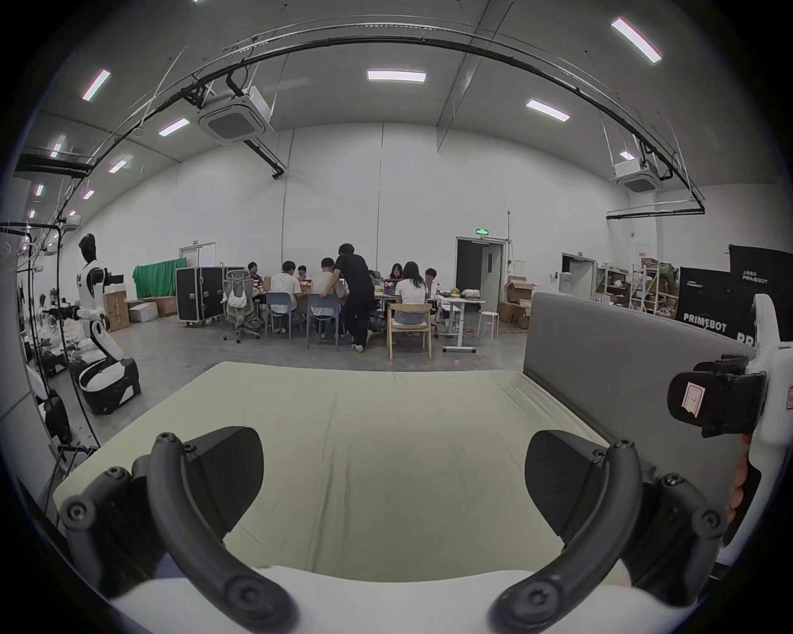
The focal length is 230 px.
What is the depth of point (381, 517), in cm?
44.0
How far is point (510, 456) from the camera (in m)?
0.64
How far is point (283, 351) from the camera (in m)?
2.99
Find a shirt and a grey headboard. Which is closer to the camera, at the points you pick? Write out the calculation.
Shirt: at (353, 267), depth ≈ 290.7 cm
Grey headboard: at (593, 340), depth ≈ 77.1 cm
Depths: 77.1 < 290.7
Closer: grey headboard
